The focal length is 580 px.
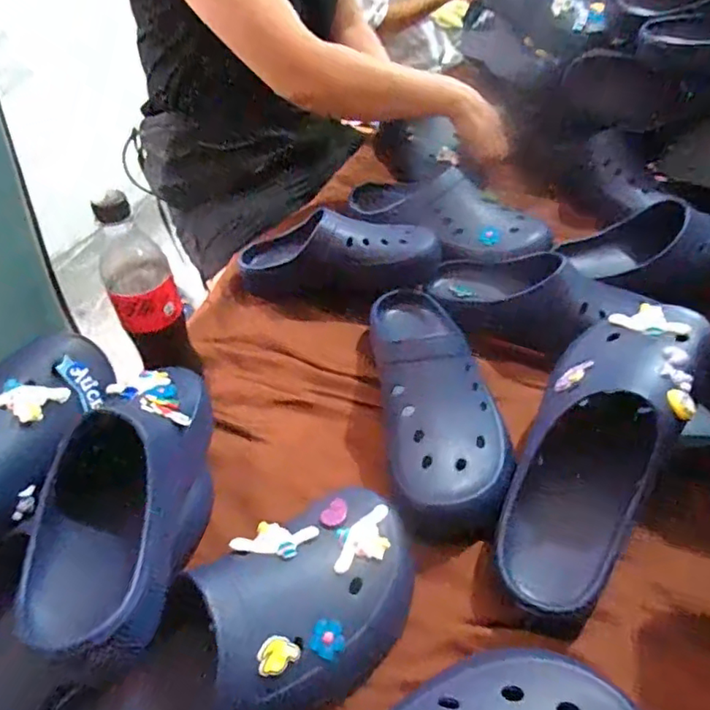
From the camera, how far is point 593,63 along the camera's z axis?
86.0 cm

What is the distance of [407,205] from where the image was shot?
823 millimetres

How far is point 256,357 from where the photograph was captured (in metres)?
0.68

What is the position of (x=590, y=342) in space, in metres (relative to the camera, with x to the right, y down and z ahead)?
(0.218, -0.011, 0.535)

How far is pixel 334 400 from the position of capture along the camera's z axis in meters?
0.64

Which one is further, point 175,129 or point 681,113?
point 175,129

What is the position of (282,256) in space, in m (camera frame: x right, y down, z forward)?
(-0.093, -0.126, 0.735)

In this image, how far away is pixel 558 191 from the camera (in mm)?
865

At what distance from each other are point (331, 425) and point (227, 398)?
0.12m

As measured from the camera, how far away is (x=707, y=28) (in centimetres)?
77.2

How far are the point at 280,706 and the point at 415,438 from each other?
8.91 inches

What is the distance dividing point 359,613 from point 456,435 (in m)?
0.17

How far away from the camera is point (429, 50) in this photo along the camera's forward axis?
5.151 ft

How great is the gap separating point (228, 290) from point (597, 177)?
0.55 meters

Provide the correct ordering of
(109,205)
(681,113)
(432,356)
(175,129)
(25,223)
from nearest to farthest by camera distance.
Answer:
(109,205) < (432,356) < (25,223) < (681,113) < (175,129)

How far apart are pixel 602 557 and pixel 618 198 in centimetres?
57.2

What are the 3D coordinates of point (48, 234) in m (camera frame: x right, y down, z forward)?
(-1.129, -0.443, 2.127)

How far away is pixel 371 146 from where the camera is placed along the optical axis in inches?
42.69

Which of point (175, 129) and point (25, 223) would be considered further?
point (175, 129)

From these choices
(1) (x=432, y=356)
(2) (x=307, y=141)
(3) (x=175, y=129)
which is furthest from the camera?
(2) (x=307, y=141)

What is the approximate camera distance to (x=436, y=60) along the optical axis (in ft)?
5.14

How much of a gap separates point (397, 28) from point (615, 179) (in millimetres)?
1009
